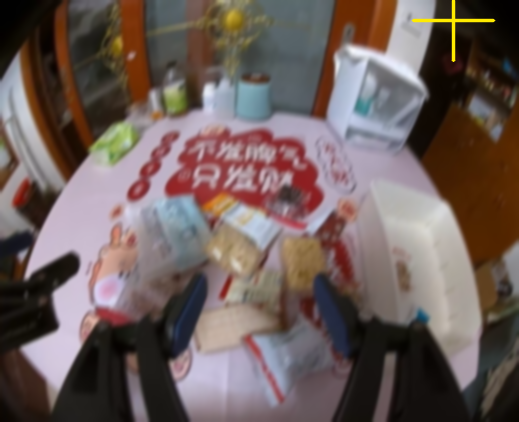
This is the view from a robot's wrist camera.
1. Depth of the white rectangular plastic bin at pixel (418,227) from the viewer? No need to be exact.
~36 cm.
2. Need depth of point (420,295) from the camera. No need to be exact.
~27 cm.
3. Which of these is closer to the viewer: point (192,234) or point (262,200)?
Point (192,234).
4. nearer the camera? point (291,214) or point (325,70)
Point (291,214).
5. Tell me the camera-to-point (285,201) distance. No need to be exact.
~36 cm.
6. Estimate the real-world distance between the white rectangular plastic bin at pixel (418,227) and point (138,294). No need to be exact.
~57 cm.
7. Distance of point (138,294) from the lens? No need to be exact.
~21 cm.
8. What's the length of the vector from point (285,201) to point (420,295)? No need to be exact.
~33 cm.
